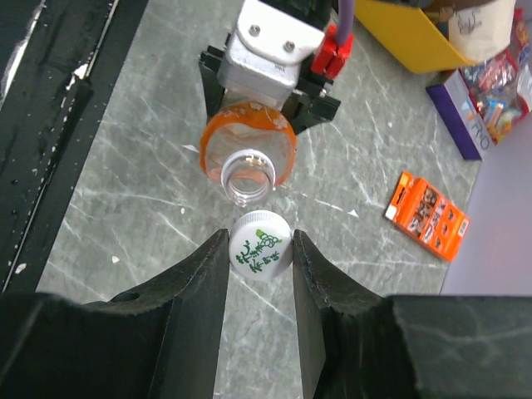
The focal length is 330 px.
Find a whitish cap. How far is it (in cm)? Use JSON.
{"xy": [260, 243], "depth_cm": 14.2}
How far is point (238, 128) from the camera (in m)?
0.196
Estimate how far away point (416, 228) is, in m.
0.615
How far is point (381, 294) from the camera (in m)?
0.624
